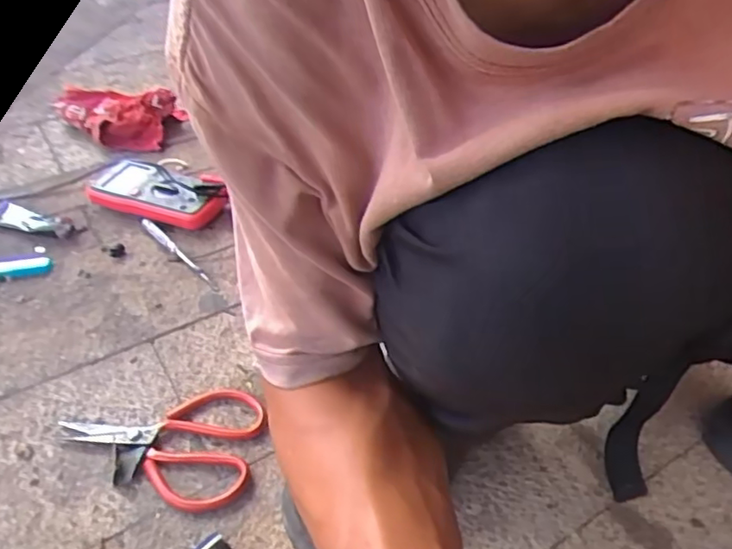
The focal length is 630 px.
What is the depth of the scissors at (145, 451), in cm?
59.4
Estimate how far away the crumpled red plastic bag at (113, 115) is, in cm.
102.8
